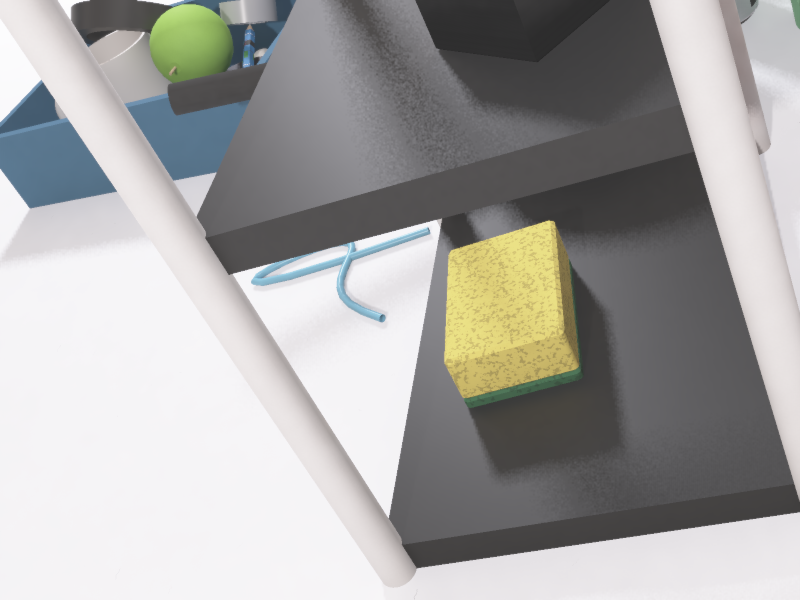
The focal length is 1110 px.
Prompt: Which is the closer of the two, the sponge seen at x=512, y=316 or pixel x=648, y=169?
Response: sponge seen at x=512, y=316

Prompt: For the log: distance between the sponge seen at x=512, y=316 and pixel x=648, y=169 in centimeters? Roughly is fine. Leave out the unit.
Response: 16

Prompt: Say the depth of pixel x=408, y=430. Measure in centimeters. Roughly is fine. Leave out the unit.
Response: 55

Prompt: Checking: how far is pixel x=121, y=170 from my camera right now in centimeters? Roughly is fine. Leave out the unit.
Response: 37

